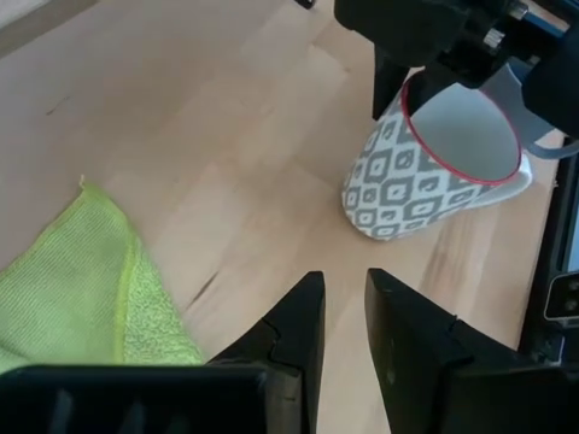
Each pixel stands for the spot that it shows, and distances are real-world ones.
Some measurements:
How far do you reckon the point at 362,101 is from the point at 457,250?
16.0 cm
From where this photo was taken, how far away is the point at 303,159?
32.2 cm
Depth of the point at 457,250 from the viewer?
32.5 cm
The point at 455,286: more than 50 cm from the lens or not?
no
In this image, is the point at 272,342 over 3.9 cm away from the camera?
yes
